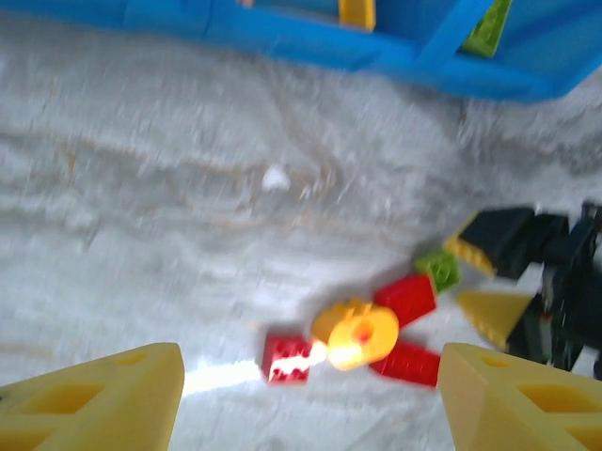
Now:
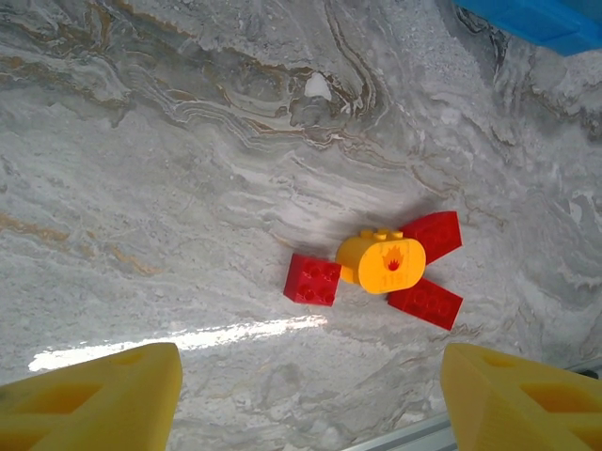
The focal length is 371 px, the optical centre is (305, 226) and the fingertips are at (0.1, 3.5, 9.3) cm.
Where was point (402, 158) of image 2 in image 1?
[369, 227]
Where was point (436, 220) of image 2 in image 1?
[409, 284]
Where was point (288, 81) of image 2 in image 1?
[245, 178]
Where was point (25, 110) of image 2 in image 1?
[7, 248]
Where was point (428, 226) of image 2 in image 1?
[401, 291]
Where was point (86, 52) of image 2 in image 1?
[56, 189]
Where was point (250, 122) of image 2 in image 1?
[213, 222]
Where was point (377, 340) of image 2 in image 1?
[362, 405]
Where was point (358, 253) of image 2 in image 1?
[329, 328]
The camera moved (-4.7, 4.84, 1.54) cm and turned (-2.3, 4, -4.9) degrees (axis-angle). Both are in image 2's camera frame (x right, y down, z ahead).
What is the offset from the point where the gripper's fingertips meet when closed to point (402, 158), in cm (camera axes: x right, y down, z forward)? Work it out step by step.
Same point in image 1: (369, 227)
Lens distortion: small
With the camera's turn undone = (369, 227) rotated by (2.3, -4, 4.9) degrees = (343, 216)
Shift in x = 343 - 402 = -59 px
Pixels from centre = 343 - 305 = 38 px
Depth = (focal length * move right - pixels from centre * move ahead) / shift = (371 * (-4.7) - 38 * 1.54) / (-59) = (-1743.7 - 58.52) / (-59) = -1802.22 / (-59) = 30.5 cm
Right of the camera = (x - centre x) * depth / focal length = (402 - 305) * 30.5 / 371 = 8.0 cm
Down from the camera = (y - centre y) * depth / focal length = (158 - 226) * 30.5 / 371 = -5.6 cm
From the fingertips = (right, down, depth) - fingertips = (8.0, -5.6, 30.5) - (0.1, 3.5, 9.3) = (7.9, -9.1, 21.2) cm
Between the fingers? no
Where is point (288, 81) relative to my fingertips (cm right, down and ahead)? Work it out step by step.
Same point in image 1: (245, 178)
Lens distortion: small
With the camera's turn undone = (245, 178) rotated by (2.3, -4, 4.9) degrees = (223, 156)
Shift in y = 156 - 81 = 75 px
Pixels from centre = 156 - 226 = -70 px
Depth = (focal length * move down - pixels from centre * move ahead) / shift = (371 * 4.84 - (-70) * 1.54) / 75 = (1795.64 - (-107.8)) / 75 = 1903.44 / 75 = 25.4 cm
Right of the camera = (x - centre x) * depth / focal length = (288 - 305) * 25.4 / 371 = -1.2 cm
Down from the camera = (y - centre y) * depth / focal length = (81 - 226) * 25.4 / 371 = -9.9 cm
From the fingertips = (right, down, depth) - fingertips = (-1.2, -9.9, 25.4) - (0.1, 3.5, 9.3) = (-1.3, -13.4, 16.1) cm
Between the fingers? no
